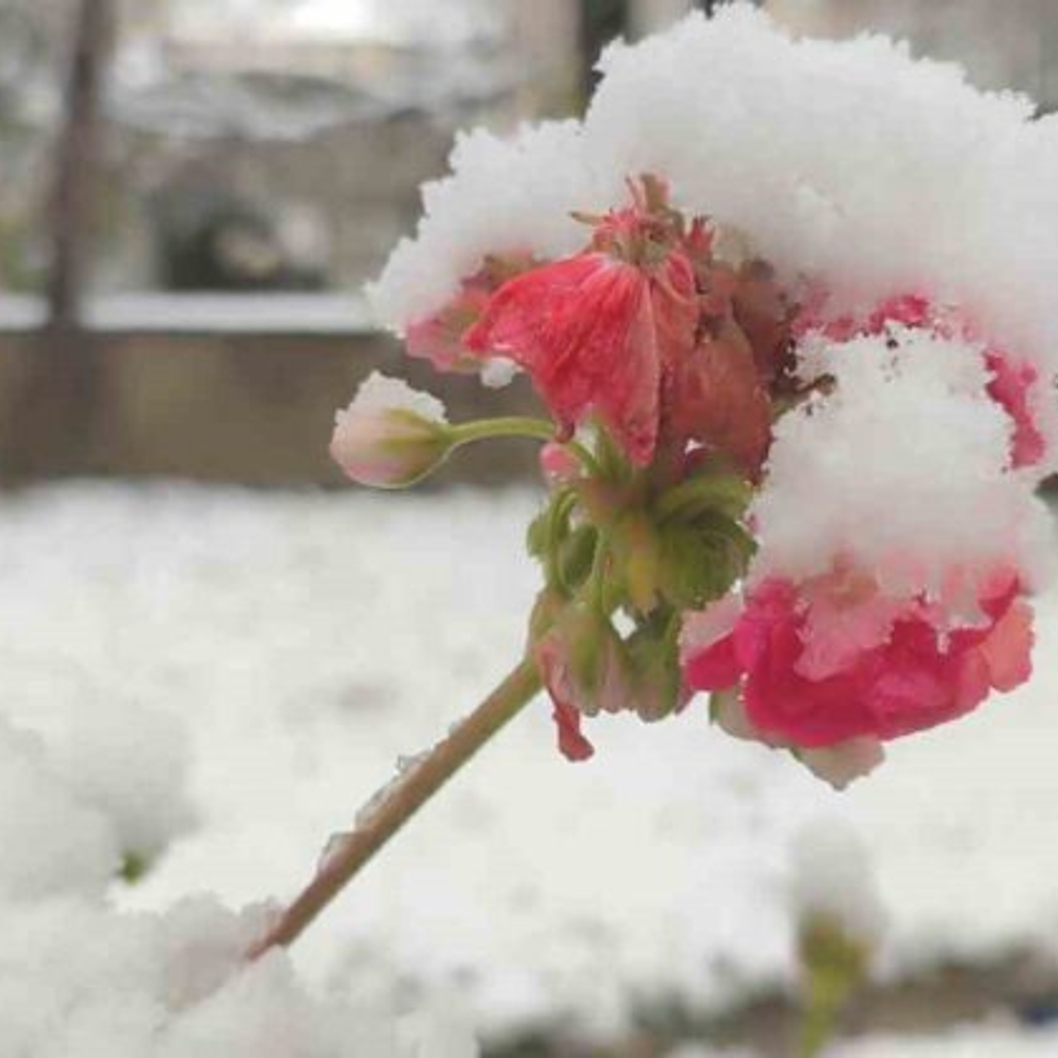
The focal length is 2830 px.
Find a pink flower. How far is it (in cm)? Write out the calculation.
Pixel: (860, 661)
Endpoints: (686, 671), (1031, 648)
Span in pixels = √((1031 − 686)² + (671 − 648)²) = 346 px
Real span ≈ 3.5 cm
Depth = focal length × real span ÷ span in pixels = 2830 × 3.5 ÷ 346 = 28.6 cm
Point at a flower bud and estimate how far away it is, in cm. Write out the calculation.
Pixel: (389, 434)
Endpoints: (328, 447), (447, 424)
Span in pixels = √((447 − 328)² + (447 − 424)²) = 121 px
Real span ≈ 1.4 cm
Depth = focal length × real span ÷ span in pixels = 2830 × 1.4 ÷ 121 = 32.7 cm
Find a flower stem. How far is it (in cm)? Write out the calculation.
Pixel: (401, 804)
Endpoints: (253, 958), (535, 668)
Span in pixels = √((535 − 253)² + (958 − 668)²) = 405 px
Real span ≈ 4.6 cm
Depth = focal length × real span ÷ span in pixels = 2830 × 4.6 ÷ 405 = 32.1 cm
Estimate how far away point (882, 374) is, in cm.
28.9
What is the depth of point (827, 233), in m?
0.29
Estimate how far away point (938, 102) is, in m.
0.30
